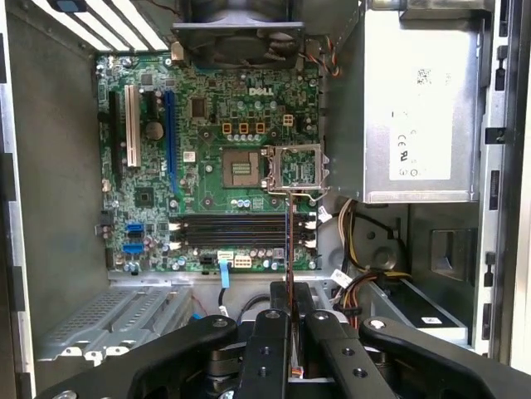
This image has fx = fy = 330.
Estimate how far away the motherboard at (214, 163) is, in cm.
36.8
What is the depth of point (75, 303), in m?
0.322
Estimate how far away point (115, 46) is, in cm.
34.3
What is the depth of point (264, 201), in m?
0.373
